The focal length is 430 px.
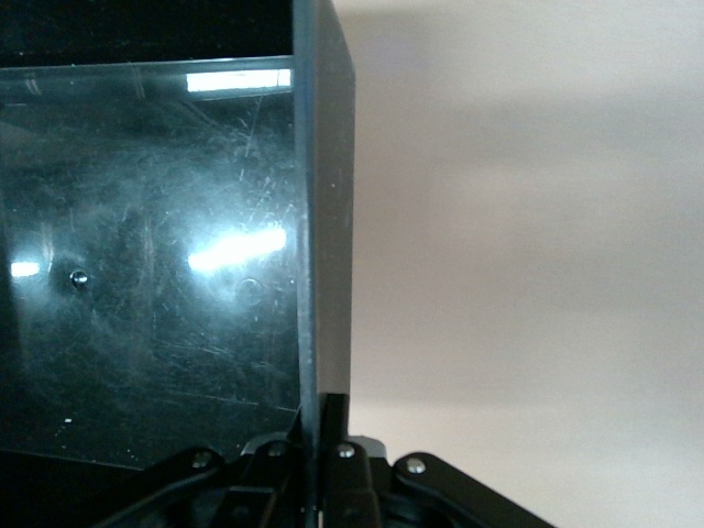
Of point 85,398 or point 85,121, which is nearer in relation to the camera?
point 85,121

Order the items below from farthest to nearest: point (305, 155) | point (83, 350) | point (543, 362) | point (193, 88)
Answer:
point (543, 362)
point (83, 350)
point (193, 88)
point (305, 155)

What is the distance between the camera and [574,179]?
23.0cm

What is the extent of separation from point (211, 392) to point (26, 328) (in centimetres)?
12.1

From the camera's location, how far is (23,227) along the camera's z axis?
0.773 feet

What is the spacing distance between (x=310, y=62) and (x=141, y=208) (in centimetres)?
16.4

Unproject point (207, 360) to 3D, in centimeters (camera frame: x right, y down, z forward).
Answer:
(-8.2, 5.3, 23.7)

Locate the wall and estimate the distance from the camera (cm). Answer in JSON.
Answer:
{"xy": [326, 220], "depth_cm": 11.8}

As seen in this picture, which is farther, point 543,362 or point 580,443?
point 580,443

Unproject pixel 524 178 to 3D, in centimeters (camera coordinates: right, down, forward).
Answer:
(9.2, -4.8, 23.2)

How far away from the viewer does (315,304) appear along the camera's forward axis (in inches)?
4.38

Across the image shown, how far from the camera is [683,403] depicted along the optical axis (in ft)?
0.94

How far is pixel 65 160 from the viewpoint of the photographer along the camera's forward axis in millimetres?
221

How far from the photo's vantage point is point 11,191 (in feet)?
0.76

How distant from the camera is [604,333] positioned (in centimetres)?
26.8

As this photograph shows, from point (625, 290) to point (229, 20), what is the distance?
0.837ft

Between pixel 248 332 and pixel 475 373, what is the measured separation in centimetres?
15.5

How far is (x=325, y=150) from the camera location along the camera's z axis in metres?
0.11
